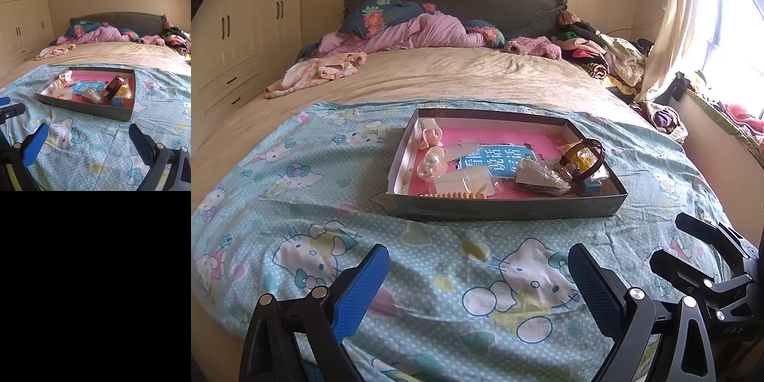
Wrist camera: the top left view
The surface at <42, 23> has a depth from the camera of 74.6 in.
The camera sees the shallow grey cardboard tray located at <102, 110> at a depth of 9.0 in.
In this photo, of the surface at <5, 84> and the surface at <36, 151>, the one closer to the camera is the surface at <36, 151>.
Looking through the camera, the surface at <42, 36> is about 82.4 in away.
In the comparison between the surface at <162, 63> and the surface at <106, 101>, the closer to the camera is the surface at <106, 101>.
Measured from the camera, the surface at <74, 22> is 74.5 in away.
